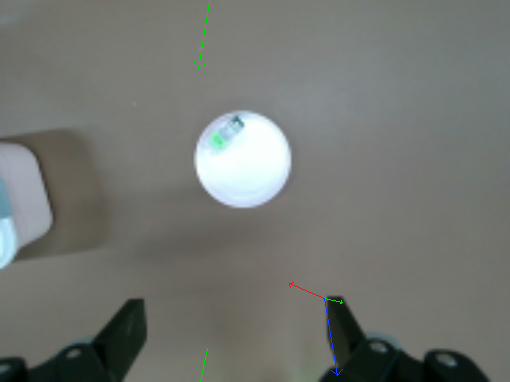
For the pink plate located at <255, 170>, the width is 19 centimetres.
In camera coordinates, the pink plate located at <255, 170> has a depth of 61 centimetres.
